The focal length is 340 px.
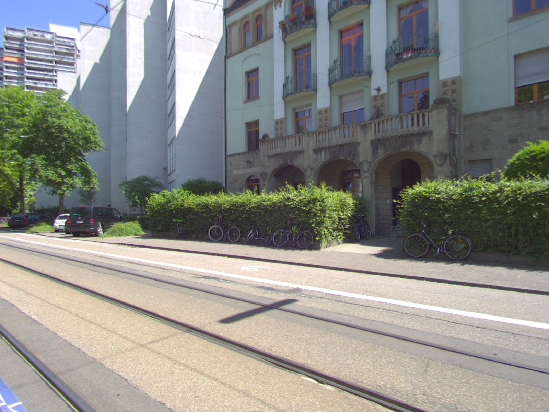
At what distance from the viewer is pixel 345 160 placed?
704 inches

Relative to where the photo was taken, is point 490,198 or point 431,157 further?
point 431,157

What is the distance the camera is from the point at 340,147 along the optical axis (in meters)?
16.3

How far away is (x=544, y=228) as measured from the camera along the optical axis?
8.50m

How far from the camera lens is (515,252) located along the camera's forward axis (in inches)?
347

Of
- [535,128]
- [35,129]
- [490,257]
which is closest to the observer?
[490,257]

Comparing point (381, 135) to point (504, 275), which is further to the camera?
point (381, 135)

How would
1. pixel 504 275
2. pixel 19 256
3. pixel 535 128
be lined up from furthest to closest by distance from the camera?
1. pixel 535 128
2. pixel 19 256
3. pixel 504 275

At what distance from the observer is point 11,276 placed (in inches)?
299

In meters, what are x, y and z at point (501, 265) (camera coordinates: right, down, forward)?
(5.39, 1.38, 8.40)

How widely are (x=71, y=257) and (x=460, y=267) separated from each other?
1155 centimetres

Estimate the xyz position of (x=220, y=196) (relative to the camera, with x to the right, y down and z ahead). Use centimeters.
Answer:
(-256, -43, 1616)

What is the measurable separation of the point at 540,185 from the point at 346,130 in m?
12.3

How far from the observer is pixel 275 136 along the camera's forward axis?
20855mm

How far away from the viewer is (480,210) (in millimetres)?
9312

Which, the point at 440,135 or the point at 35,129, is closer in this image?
the point at 440,135

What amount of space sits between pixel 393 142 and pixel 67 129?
2570cm

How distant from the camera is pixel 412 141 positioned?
14.3 meters

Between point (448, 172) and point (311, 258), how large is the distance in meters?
6.96

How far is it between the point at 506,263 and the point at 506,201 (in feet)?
5.10

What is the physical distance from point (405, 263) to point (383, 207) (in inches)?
307

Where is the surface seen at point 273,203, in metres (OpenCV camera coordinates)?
(-0.03, -0.11, 13.84)

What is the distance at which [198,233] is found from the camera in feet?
55.6
